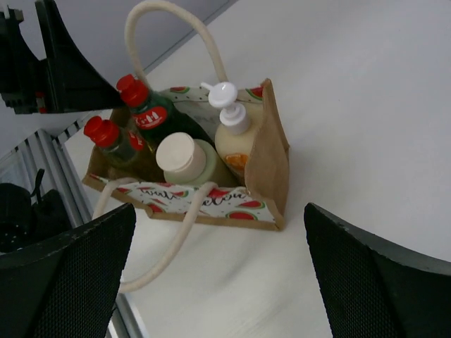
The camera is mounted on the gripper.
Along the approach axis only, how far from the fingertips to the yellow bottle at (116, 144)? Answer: It's 13.7 centimeters.
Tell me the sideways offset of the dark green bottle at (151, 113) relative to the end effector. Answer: It's 8.1 centimeters left.
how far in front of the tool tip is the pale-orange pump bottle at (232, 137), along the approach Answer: The pale-orange pump bottle at (232, 137) is 15.1 centimeters ahead.
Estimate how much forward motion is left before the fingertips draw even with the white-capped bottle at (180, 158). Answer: About 12.0 centimeters along the axis.
